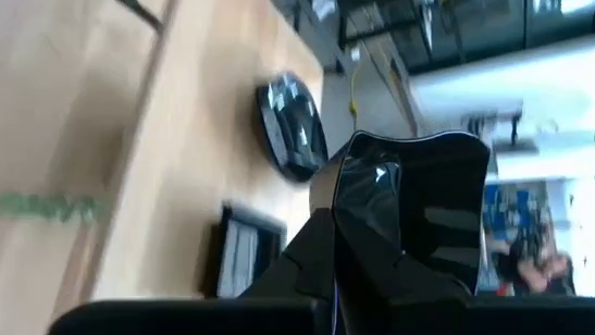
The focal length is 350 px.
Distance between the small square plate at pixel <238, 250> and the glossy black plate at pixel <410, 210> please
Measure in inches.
Around 4.3 inches, point to point.
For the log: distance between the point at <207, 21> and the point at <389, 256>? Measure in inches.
Estimated: 8.6 inches.
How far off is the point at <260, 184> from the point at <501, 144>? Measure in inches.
Around 152.5 inches.
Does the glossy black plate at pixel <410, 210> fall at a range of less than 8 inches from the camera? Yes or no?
Yes.
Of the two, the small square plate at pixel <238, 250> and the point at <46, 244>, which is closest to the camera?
That would be the small square plate at pixel <238, 250>.
